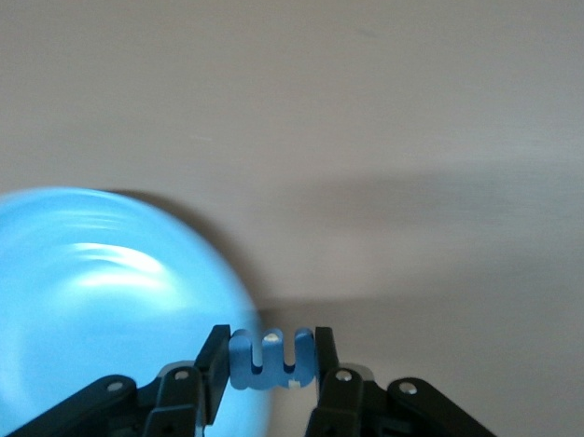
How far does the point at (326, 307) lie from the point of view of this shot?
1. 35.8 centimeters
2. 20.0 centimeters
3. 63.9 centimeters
2.
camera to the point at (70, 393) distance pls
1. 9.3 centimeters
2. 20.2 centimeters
2.
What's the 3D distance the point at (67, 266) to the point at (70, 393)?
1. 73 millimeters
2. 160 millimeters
1.
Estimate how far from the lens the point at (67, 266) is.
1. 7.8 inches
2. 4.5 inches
1.
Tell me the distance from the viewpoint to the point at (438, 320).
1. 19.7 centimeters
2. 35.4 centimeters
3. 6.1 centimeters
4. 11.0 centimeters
1.
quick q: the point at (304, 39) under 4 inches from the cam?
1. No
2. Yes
1.
